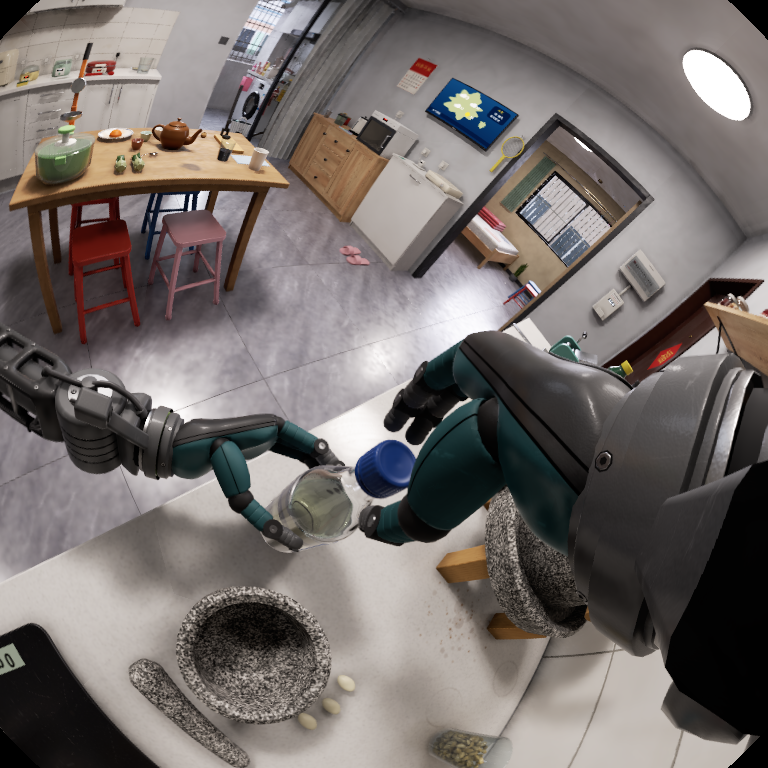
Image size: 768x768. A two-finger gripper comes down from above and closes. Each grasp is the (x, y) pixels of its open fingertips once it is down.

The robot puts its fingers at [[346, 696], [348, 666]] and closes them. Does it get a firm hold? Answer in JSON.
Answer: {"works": true}

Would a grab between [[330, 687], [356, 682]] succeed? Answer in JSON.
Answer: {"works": true}

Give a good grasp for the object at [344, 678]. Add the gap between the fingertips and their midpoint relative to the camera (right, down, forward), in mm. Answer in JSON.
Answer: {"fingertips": [[334, 693], [352, 669]], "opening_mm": 39, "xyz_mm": [-47, 347, 242]}

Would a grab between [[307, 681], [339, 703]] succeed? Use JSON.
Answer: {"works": false, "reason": "slips"}

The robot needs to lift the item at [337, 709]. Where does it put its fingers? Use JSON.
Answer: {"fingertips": [[319, 714], [338, 693]]}

